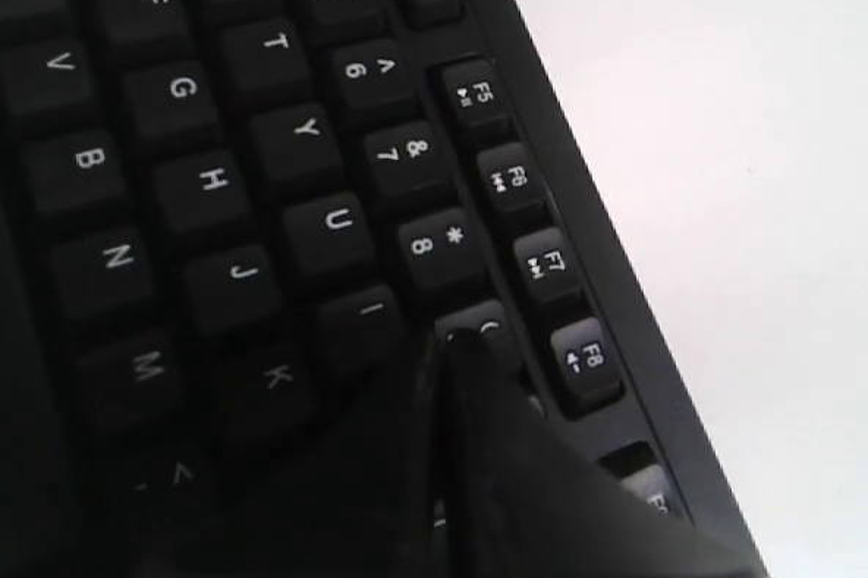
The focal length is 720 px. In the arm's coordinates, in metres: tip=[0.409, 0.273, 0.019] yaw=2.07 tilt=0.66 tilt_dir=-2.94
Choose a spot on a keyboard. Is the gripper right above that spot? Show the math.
Keyboard: pixel (269, 141)
Where the gripper would land: (427, 420)
Error right in the image ≈ -0.031 m
Error up in the image ≈ 0.050 m
Image right, in the arm's axes = (cos(yaw), sin(yaw)) = (cos(2.07), sin(2.07)) = (-0.479, 0.878)
Image up, in the arm's axes = (-sin(yaw), cos(yaw)) = (-0.878, -0.479)
Move = error right × image right + error up × image up = -0.031 × (-0.479, 0.878) + 0.050 × (-0.878, -0.479) = (-0.029, -0.051) m
Target = tip + move = (0.409, 0.273) + (-0.029, -0.051) = (0.380, 0.222) m
Distance to move = √((-0.029)² + (-0.051)²) = 0.059 m
Lined up (within 0.02 m)? 0.059 ≥ 0.02, so no
